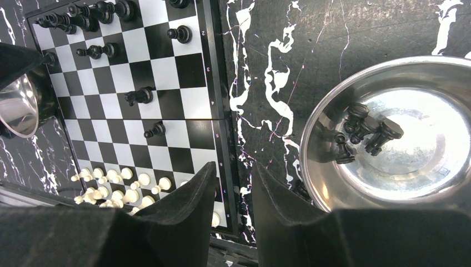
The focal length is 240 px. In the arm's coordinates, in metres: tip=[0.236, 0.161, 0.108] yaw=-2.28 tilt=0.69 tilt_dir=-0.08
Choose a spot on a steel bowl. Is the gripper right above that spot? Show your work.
Steel bowl: at (445, 167)
Where the gripper would land: (278, 128)
Error right in the image ≈ 0.132 m
Error up in the image ≈ -0.013 m
Image right, in the arm's axes = (cos(yaw), sin(yaw)) = (cos(-2.28), sin(-2.28)) = (-0.651, -0.759)
Image up, in the arm's axes = (-sin(yaw), cos(yaw)) = (0.759, -0.651)
Move = error right × image right + error up × image up = 0.132 × (-0.651, -0.759) + (-0.013) × (0.759, -0.651) = (-0.096, -0.092) m
Target = tip + move = (0.236, 0.161) + (-0.096, -0.092) = (0.140, 0.069) m
Length of the move = √((-0.096)² + (-0.092)²) = 0.133 m
Lined up (within 0.02 m)? 0.133 ≥ 0.02, so no
